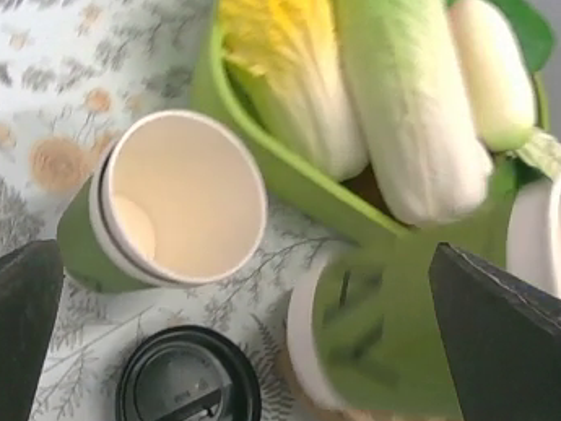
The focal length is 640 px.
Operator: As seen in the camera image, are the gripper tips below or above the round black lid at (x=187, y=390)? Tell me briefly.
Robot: The gripper tips appear above the round black lid at (x=187, y=390) in the camera image.
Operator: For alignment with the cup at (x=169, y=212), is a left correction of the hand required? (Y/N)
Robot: Y.
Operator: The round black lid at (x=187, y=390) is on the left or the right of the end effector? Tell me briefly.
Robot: Left, I think.
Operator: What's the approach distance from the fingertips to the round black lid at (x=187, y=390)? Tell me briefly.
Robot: Approx. 7.4 cm.
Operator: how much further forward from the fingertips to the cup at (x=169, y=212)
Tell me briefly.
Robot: 15.4 cm more.
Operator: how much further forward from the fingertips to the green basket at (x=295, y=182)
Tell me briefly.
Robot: The green basket at (x=295, y=182): 20.6 cm.
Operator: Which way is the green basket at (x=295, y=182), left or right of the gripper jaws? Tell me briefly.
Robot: Confirmed: right.
